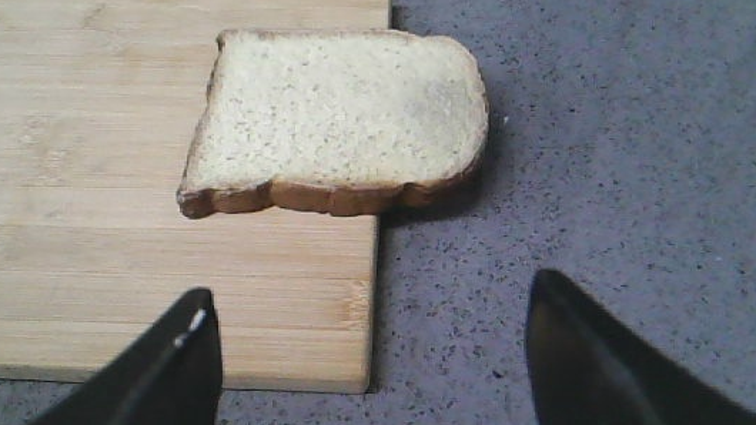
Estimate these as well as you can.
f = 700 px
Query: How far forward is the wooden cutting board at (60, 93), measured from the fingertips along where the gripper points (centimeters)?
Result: The fingertips would draw level with the wooden cutting board at (60, 93) after a forward move of 25.9 centimeters.
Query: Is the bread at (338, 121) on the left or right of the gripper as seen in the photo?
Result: The bread at (338, 121) lies to the gripper's left.
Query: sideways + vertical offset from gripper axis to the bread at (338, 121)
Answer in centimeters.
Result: The in-plane displacement from the gripper axis to the bread at (338, 121) amounts to 1.7 centimeters left and 3.7 centimeters down.
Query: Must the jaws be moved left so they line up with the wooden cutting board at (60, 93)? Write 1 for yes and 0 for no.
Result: 1
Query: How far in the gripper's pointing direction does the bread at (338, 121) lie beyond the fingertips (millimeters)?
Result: The remaining forward travel before the fingers are even with the bread at (338, 121) is 214 millimeters.
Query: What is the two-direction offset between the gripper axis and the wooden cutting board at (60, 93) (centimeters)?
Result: To line the gripper up with the wooden cutting board at (60, 93) in its own frame, it should move 16.6 centimeters left and 3.7 centimeters down.
